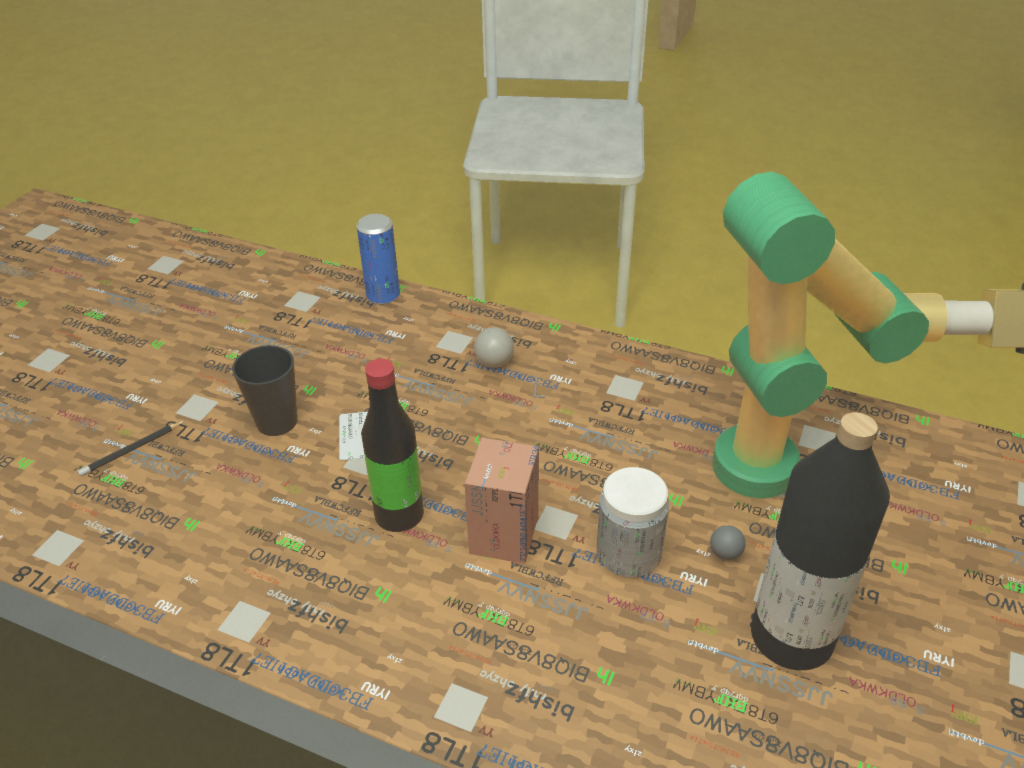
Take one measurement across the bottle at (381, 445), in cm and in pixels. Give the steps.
Physical span ≈ 5.9 cm
Endpoints: (363, 448), (416, 442)
Span in the image = sqrt((416 - 363)^2 + (448 - 442)^2) = 53 px
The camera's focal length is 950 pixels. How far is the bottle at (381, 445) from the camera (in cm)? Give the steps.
Distance = focal length * physical span / span in the image = 950 * 5.9 / 53 = 105.8 cm
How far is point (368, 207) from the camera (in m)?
3.059
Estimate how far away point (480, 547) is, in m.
1.094
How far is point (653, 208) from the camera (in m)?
3.034
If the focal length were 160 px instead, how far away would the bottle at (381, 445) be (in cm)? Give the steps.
Distance = focal length * physical span / span in the image = 160 * 5.9 / 53 = 17.8 cm
